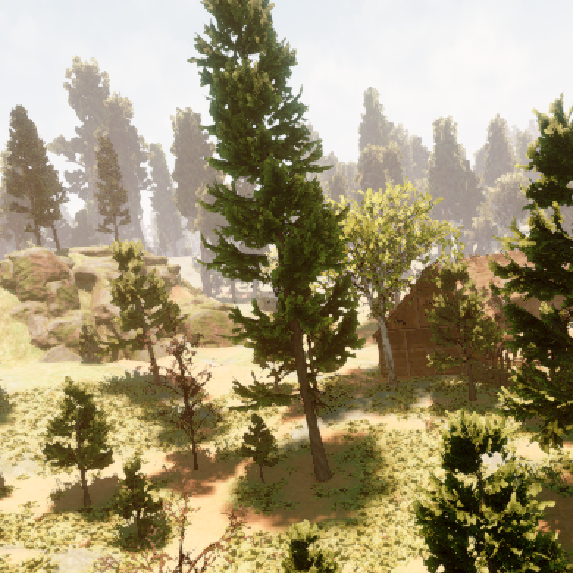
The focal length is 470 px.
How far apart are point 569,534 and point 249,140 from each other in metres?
19.0

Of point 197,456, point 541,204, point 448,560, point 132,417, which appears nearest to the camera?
point 448,560

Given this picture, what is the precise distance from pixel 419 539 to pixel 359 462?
268 inches

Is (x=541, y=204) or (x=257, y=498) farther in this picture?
(x=257, y=498)

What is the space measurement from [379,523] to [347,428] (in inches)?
350

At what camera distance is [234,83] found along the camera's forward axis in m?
20.3

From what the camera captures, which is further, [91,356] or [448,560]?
[91,356]

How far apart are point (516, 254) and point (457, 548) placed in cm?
4765

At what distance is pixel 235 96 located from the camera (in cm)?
2080

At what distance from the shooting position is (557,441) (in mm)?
13388

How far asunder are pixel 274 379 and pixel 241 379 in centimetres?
302

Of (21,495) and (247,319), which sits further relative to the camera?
(21,495)

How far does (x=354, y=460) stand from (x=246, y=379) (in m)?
18.7

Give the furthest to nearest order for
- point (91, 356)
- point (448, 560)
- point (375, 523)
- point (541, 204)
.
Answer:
point (91, 356), point (375, 523), point (541, 204), point (448, 560)

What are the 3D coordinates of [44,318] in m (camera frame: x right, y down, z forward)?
(-22.29, 3.05, 44.56)

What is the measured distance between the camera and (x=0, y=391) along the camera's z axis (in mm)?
33959

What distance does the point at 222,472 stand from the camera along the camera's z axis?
1016 inches

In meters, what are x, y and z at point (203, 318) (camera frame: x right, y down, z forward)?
(-8.95, 3.57, 51.75)

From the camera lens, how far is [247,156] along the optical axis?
827 inches

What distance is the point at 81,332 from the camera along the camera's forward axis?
4423cm

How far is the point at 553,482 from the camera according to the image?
60.0ft

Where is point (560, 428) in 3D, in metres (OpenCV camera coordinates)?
(8.15, 4.22, 13.37)

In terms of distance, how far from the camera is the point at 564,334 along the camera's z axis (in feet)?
53.7
